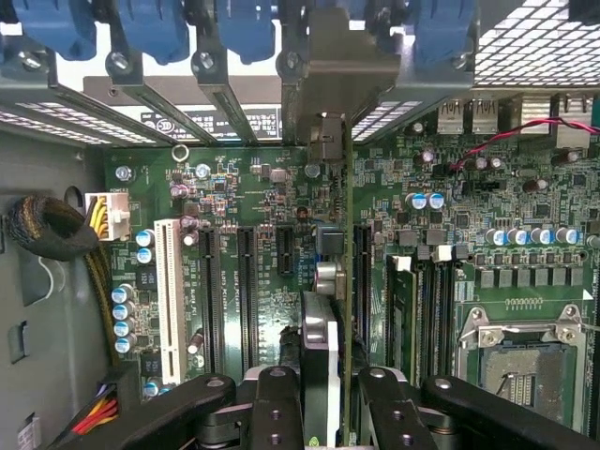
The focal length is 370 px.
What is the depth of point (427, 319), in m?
0.205
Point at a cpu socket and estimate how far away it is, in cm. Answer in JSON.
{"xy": [525, 360], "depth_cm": 21.0}
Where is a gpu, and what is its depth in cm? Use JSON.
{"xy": [318, 342], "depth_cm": 12.0}
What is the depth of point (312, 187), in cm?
19.9
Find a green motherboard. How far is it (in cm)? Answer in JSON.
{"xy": [244, 187], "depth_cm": 19.7}
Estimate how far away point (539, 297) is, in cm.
20.8
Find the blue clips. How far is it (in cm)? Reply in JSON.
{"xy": [155, 28], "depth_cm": 7.5}
